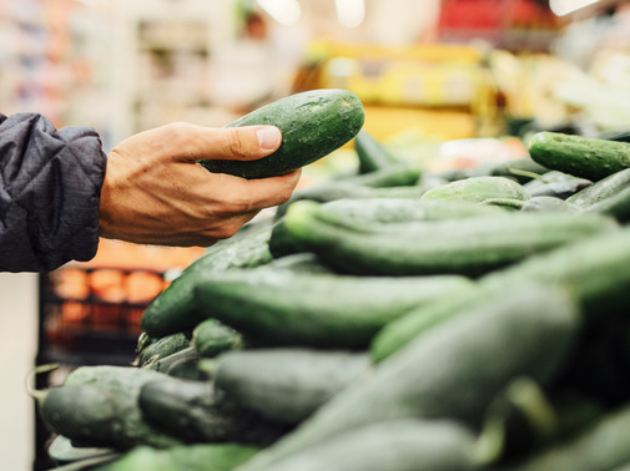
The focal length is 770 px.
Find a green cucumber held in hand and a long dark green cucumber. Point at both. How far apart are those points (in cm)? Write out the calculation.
Green cucumber held in hand: pixel (298, 131), depth ≈ 59.8 cm
Long dark green cucumber: pixel (442, 371), depth ≈ 34.9 cm
Difference across the image ≈ 16.1 cm
Depth difference = 59.8 - 34.9 = 24.9 cm
Straight-line distance = √(difference across the image² + depth difference²) = √(16.1² + 24.9²) = 29.7 cm
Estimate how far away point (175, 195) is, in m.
0.582
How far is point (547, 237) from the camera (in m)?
0.414
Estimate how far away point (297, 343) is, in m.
0.427
